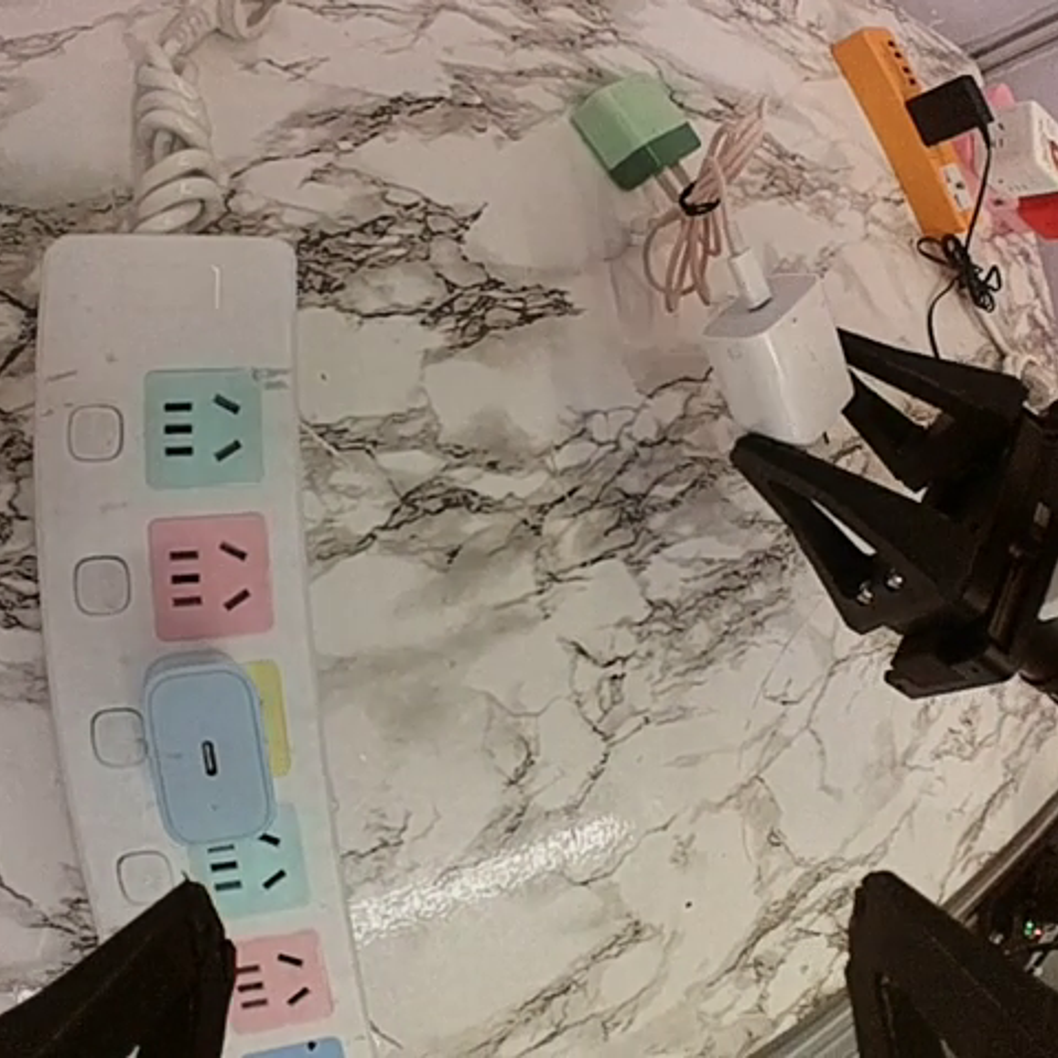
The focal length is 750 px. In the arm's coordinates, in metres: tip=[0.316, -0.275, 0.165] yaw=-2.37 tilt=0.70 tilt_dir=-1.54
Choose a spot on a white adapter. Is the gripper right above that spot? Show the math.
White adapter: pixel (772, 342)
Spot straight below the gripper: (319, 755)
Error right in the picture: about 0.106 m
Error up in the picture: about 0.115 m
Picture right, in the arm's axes = (cos(yaw), sin(yaw)) = (cos(-2.37), sin(-2.37)) = (-0.717, -0.697)
Picture up, in the arm's axes = (-sin(yaw), cos(yaw)) = (0.697, -0.717)
Move = error right * picture right + error up * picture up = 0.106 * (-0.717, -0.697) + 0.115 * (0.697, -0.717) = (0.004, -0.156) m
Goal = tip + move = (0.316, -0.275) + (0.004, -0.156) = (0.320, -0.431) m
Length of the move = sqrt(0.004^2 + (-0.156)^2) = 0.156 m
Lined up (within 0.02 m)? 0.156 >= 0.02, so no
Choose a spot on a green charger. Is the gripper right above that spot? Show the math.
Green charger: pixel (635, 131)
Spot straight below the gripper: (319, 755)
Error right in the picture: about 0.126 m
Error up in the picture: about 0.239 m
Picture right, in the arm's axes = (cos(yaw), sin(yaw)) = (cos(-2.37), sin(-2.37)) = (-0.717, -0.697)
Picture up, in the arm's axes = (-sin(yaw), cos(yaw)) = (0.697, -0.717)
Move = error right * picture right + error up * picture up = 0.126 * (-0.717, -0.697) + 0.239 * (0.697, -0.717) = (0.076, -0.259) m
Goal = tip + move = (0.316, -0.275) + (0.076, -0.259) = (0.392, -0.534) m
Length of the move = sqrt(0.076^2 + (-0.259)^2) = 0.270 m
Lined up (within 0.02 m)? 0.270 >= 0.02, so no
